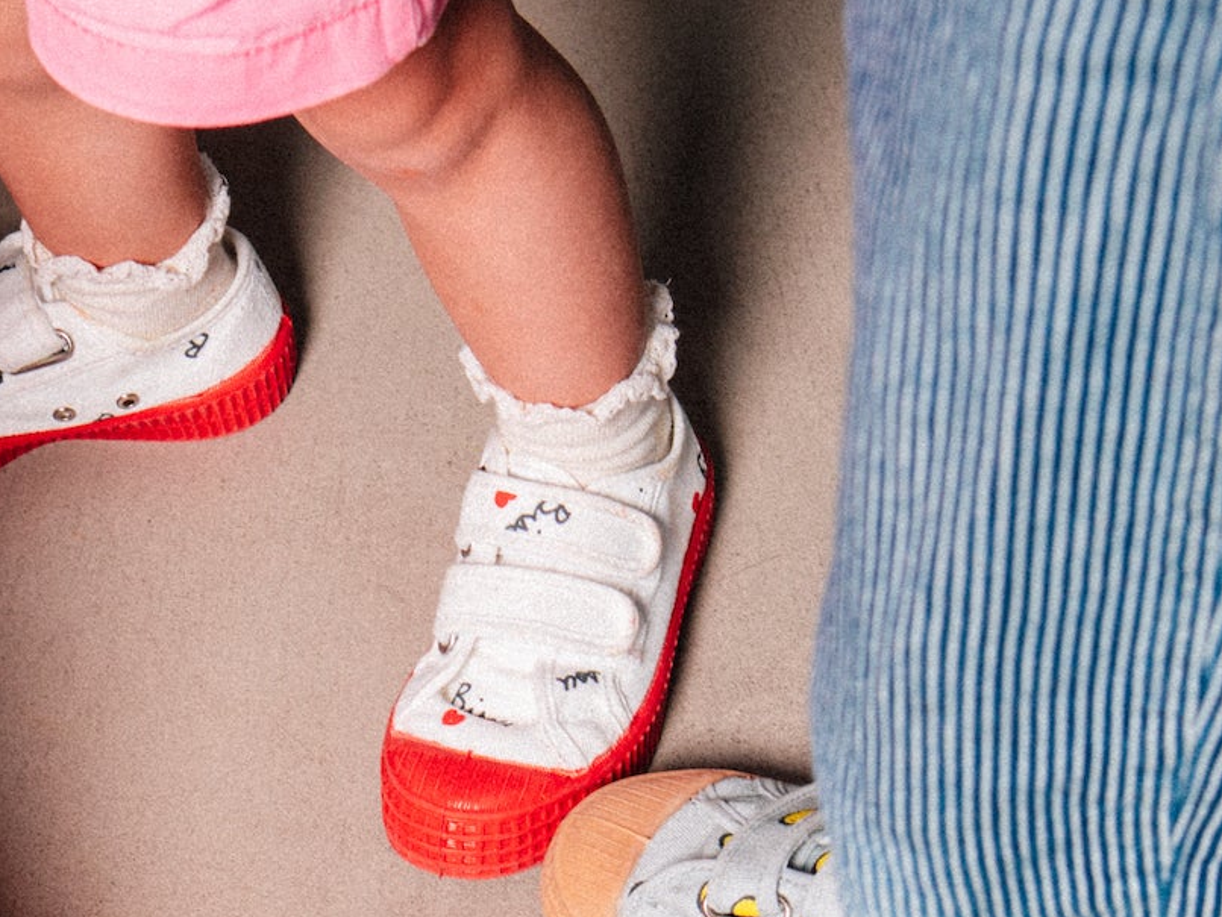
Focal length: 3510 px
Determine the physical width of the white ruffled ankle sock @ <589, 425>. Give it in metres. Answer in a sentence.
The white ruffled ankle sock @ <589, 425> is approximately 0.054 metres in width.
